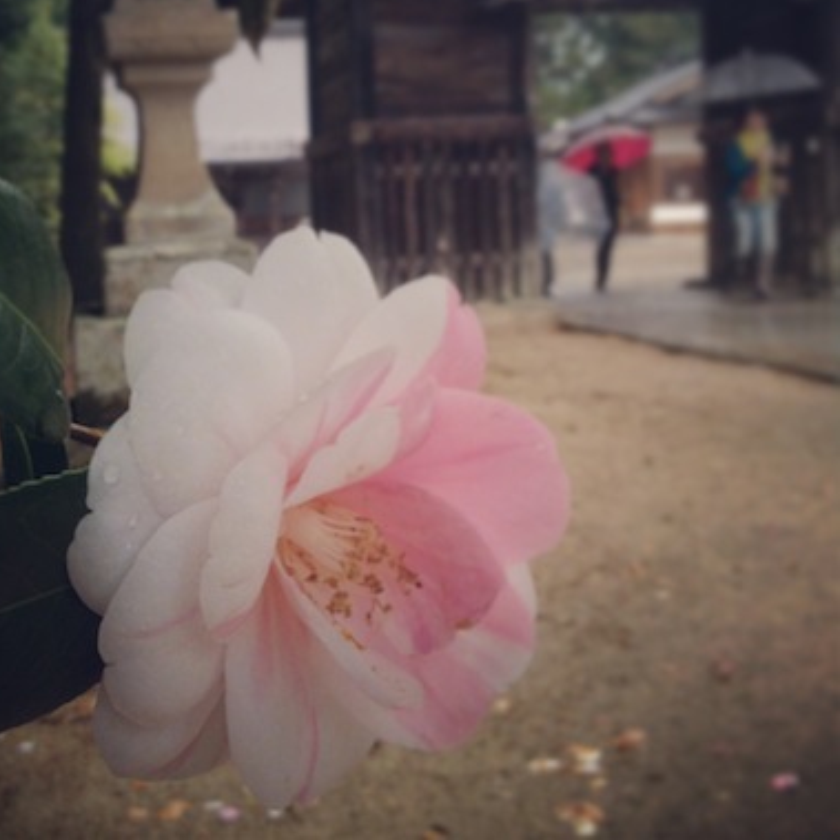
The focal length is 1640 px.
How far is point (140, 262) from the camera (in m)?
0.436
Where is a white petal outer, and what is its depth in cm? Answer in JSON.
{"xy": [287, 710], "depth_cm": 27.2}
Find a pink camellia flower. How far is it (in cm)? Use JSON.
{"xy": [309, 526], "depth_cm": 28.9}
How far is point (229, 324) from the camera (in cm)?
26.4
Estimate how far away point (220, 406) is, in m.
0.261
